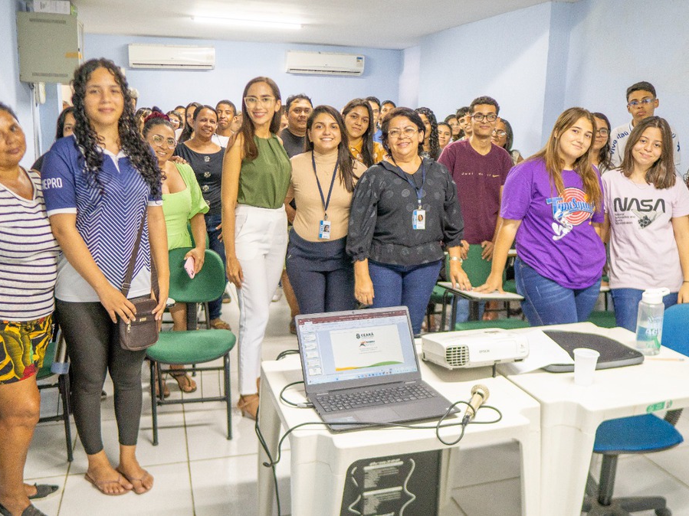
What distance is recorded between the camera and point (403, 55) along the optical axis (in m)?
10.7

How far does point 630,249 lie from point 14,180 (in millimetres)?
2537

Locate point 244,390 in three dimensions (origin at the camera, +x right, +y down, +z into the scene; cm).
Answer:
(-48, 64, 299)

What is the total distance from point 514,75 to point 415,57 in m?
4.05

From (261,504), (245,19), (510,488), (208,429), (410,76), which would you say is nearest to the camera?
(261,504)

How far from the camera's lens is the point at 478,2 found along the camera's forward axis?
20.3 ft

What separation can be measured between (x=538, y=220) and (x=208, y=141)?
8.21 ft

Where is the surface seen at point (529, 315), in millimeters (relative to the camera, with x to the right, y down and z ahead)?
(856, 263, 2814)

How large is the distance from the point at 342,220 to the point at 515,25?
468 centimetres

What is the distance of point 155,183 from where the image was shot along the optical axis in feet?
7.39

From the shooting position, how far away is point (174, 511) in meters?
2.32

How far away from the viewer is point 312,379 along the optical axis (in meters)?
1.72

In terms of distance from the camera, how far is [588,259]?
2616mm

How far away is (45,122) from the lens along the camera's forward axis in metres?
7.22

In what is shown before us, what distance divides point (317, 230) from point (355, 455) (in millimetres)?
1475

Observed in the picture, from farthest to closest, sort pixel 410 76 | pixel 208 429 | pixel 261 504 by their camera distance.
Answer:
pixel 410 76 → pixel 208 429 → pixel 261 504

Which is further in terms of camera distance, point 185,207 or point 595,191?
point 185,207

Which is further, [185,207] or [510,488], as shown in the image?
[185,207]

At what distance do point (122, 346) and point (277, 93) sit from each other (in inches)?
51.3

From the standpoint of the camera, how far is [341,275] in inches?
114

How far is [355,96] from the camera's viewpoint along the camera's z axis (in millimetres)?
10749

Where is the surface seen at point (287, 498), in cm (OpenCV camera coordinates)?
(-22, 94, 240)

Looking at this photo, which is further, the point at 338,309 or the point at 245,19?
the point at 245,19
